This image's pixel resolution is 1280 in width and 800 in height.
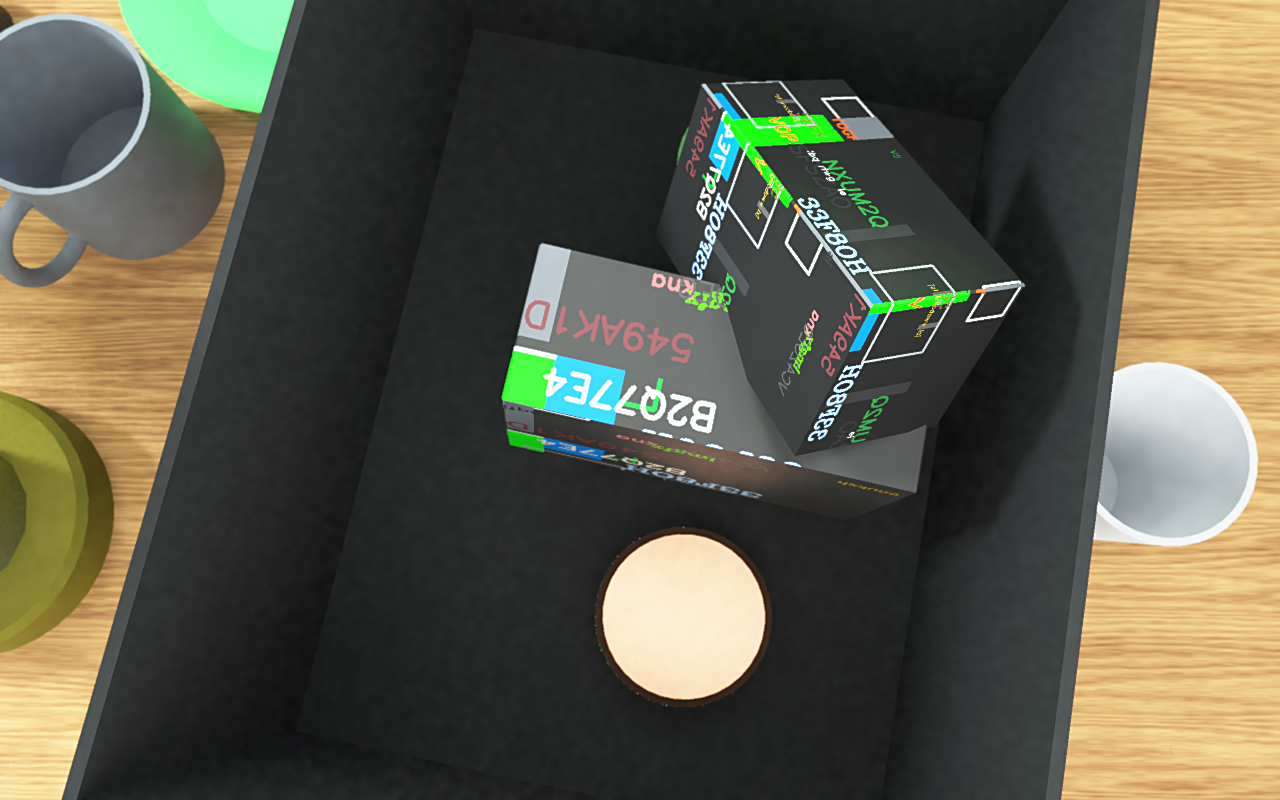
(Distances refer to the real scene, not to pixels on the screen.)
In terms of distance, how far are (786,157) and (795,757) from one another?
30.4 cm

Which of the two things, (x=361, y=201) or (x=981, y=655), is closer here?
(x=981, y=655)

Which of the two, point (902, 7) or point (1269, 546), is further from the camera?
point (1269, 546)

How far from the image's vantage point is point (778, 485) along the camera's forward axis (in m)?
0.469

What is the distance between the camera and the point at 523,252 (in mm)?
601

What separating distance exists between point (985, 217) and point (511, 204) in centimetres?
25.1

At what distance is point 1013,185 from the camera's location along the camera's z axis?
52.5 centimetres

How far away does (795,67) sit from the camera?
0.598 m

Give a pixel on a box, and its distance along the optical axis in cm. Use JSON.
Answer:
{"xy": [831, 261], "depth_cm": 36.9}

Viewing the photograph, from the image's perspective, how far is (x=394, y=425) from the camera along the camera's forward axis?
0.583 metres

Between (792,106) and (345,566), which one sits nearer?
(792,106)

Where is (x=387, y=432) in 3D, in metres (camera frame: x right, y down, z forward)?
(-0.133, 0.017, 0.582)

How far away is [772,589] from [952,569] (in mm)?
101

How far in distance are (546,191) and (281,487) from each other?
231 millimetres

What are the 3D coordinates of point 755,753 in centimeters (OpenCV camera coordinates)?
(5.7, 17.5, 55.0)

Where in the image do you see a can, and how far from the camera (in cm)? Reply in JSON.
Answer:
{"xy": [683, 617], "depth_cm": 52.9}

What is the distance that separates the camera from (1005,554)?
1.397ft

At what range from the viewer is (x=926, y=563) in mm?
548

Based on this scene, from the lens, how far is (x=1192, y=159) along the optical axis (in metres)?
0.613
